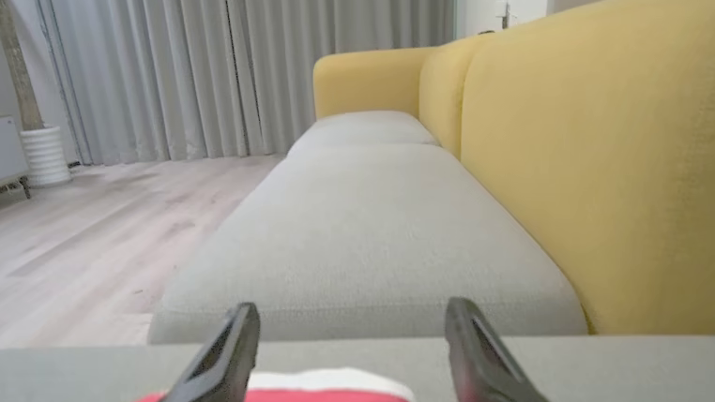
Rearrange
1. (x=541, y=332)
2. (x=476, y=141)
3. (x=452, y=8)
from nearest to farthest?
(x=541, y=332), (x=476, y=141), (x=452, y=8)

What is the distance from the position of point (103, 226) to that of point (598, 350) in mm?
2211

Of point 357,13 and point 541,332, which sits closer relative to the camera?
point 541,332

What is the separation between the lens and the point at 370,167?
3.834ft

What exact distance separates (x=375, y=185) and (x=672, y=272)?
0.59 meters

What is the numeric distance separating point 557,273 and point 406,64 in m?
2.24

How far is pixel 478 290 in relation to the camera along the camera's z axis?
55.7 centimetres

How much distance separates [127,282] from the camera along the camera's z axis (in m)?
1.47

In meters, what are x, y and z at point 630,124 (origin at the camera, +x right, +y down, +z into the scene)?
(0.300, -0.083, 0.534)

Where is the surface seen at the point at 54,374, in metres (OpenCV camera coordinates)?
(-0.254, 0.143, 0.360)

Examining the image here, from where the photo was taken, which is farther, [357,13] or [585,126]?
[357,13]

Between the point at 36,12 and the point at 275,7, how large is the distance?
68.63 inches

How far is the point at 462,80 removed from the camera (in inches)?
61.59

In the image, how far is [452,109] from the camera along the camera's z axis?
161.0cm

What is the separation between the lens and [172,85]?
11.948ft

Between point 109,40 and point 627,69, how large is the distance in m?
3.82

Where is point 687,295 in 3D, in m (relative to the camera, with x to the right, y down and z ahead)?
(0.346, 0.098, 0.478)

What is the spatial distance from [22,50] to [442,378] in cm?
394.0

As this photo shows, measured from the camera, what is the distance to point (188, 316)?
555 millimetres

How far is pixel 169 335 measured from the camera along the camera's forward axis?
1.809 feet

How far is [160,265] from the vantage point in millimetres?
1598

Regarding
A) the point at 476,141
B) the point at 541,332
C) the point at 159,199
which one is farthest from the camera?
the point at 159,199

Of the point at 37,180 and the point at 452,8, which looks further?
the point at 452,8
